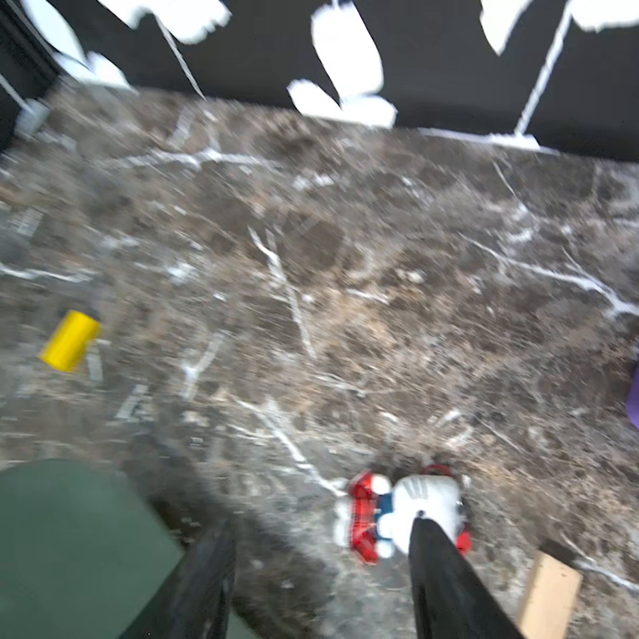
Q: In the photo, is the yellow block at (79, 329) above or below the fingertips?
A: above
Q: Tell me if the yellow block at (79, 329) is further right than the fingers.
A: no
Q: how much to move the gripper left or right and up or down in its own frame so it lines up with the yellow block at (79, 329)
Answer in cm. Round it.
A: left 27 and down 9
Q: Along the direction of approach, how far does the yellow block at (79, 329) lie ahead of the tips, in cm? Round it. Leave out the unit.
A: 29
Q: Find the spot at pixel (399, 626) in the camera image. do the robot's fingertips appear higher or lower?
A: higher
